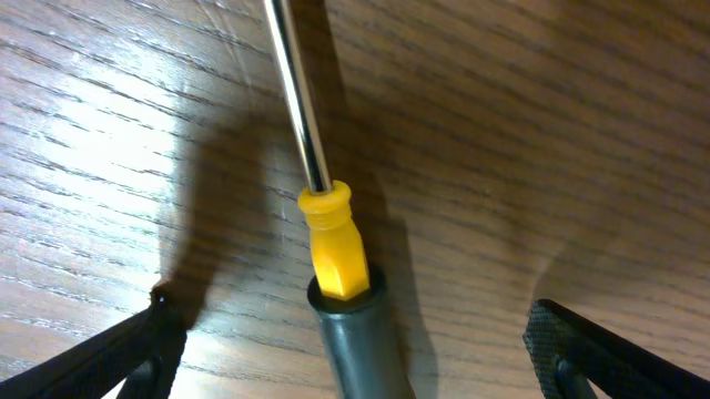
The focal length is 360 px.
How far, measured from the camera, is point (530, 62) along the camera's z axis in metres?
0.067

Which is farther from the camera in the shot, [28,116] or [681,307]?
[681,307]

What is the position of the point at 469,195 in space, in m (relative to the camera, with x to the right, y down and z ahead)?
(0.026, -0.001, 0.080)

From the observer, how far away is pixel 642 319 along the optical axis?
100mm

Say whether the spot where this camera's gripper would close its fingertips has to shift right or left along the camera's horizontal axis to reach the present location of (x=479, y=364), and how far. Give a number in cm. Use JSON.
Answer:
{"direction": "right", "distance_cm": 3.9}

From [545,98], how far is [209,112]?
6.6 cm

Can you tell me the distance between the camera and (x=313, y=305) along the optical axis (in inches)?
3.07

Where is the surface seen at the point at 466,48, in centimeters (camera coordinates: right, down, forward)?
(2.1, -2.7, 6.5)

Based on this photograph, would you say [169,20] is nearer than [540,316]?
Yes

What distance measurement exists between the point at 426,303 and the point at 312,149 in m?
0.054

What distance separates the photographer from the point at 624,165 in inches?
3.03

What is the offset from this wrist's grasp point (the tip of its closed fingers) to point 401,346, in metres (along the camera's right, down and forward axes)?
(0.014, 0.008, 0.008)

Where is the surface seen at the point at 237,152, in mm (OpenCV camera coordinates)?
(-23, -9, 74)

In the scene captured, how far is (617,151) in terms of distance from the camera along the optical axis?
75mm

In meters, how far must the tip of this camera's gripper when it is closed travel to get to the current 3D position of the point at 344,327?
0.019

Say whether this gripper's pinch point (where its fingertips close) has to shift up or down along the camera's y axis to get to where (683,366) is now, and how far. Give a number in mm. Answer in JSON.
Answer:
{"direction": "down", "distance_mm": 17}

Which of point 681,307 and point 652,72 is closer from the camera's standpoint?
point 652,72

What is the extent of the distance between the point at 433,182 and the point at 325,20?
0.126 ft

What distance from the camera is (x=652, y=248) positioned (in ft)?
0.289

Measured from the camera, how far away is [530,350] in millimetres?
94

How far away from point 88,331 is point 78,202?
0.139 ft

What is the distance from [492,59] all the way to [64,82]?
80 mm

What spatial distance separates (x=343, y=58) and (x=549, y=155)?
0.047 metres

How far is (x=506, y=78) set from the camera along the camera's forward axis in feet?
0.222

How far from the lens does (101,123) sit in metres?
0.070
